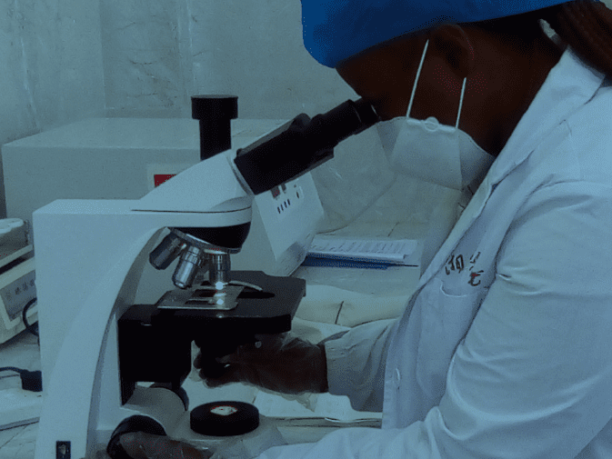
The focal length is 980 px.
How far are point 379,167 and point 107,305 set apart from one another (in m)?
1.58

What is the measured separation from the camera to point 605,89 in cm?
84

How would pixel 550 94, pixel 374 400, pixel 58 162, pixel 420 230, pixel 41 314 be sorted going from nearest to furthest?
pixel 550 94 → pixel 41 314 → pixel 374 400 → pixel 58 162 → pixel 420 230

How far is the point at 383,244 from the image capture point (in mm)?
2245

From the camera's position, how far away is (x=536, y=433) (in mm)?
749

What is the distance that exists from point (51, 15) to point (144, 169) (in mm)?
648

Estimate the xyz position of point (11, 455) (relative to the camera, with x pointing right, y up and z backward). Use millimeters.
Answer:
(-362, -279, -1225)

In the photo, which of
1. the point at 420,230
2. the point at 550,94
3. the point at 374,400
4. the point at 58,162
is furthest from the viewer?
the point at 420,230

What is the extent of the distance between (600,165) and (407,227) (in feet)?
5.70

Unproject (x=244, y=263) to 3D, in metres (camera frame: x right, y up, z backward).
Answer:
(-0.12, -0.07, -1.90)

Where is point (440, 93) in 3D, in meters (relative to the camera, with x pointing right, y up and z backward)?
(0.12, 0.12, -0.87)

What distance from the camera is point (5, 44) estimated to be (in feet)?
6.68

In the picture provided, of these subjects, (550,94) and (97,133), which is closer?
(550,94)

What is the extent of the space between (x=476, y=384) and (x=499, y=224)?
14 cm

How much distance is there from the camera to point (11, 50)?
81.3 inches

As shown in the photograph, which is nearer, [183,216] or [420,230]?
[183,216]

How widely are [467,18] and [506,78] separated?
0.25 feet

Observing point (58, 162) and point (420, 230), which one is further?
point (420, 230)

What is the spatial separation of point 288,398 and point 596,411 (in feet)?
2.12

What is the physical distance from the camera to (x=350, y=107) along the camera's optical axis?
907 mm

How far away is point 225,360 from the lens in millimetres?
1202

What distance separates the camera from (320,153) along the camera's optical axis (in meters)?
0.94

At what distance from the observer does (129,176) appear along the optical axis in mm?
1820
